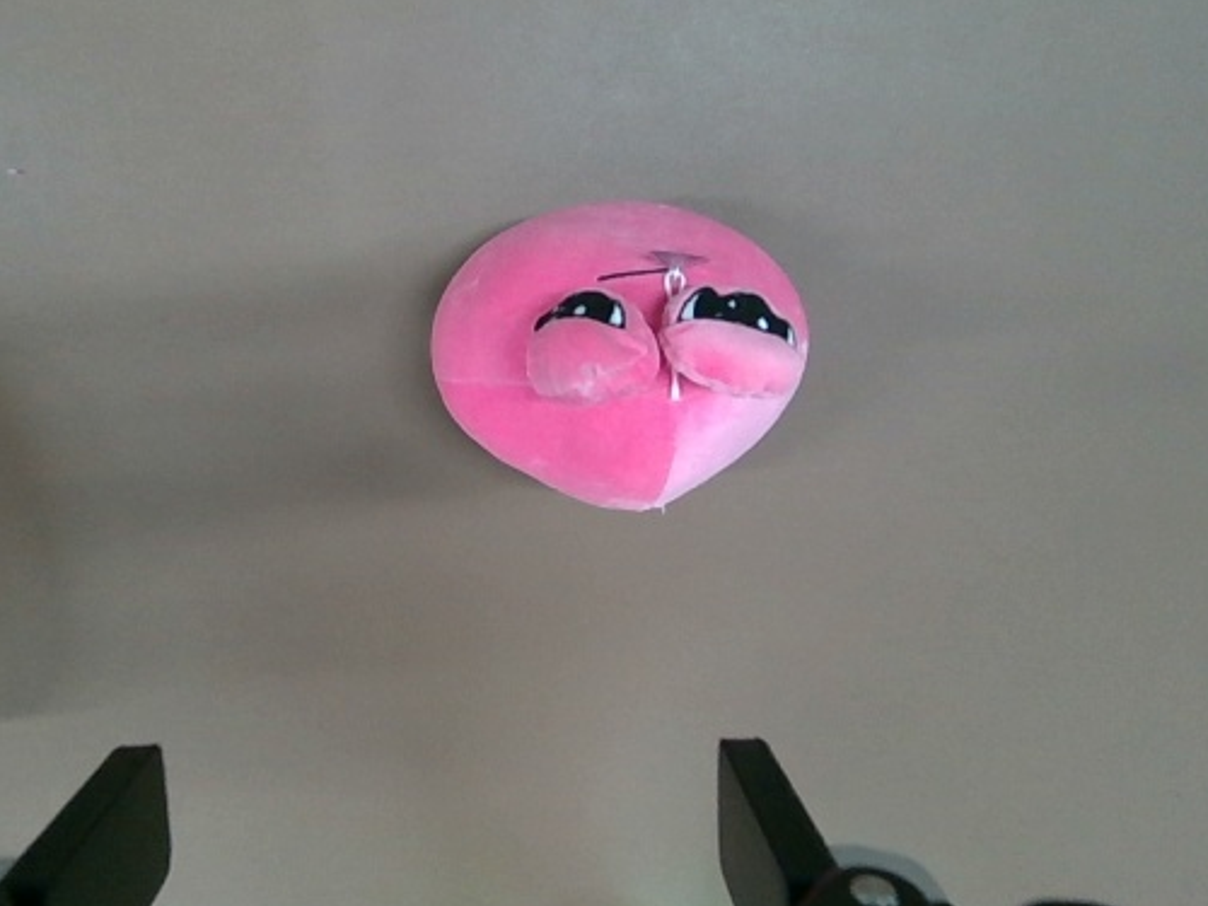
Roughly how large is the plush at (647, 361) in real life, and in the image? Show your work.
True span ≈ 16.6 cm
Edges: (466, 262), (769, 428)
Apparent span = sqrt((769 - 466)^2 + (428 - 262)^2) = 345 px
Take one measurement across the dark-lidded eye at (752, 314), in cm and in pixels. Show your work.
True span ≈ 4.4 cm
Edges: (686, 300), (788, 322)
Apparent span = sqrt((788 - 686)^2 + (322 - 300)^2) = 104 px
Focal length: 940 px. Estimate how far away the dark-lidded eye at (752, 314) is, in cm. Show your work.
Depth = focal length * true span / apparent span = 940 * 4.4 / 104 = 39.8 cm
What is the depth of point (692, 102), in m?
0.508
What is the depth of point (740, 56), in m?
0.501
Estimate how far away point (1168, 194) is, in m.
0.515
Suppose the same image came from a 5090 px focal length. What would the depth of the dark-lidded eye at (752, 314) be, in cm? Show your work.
Depth = focal length * true span / apparent span = 5090 * 4.4 / 104 = 215.3 cm
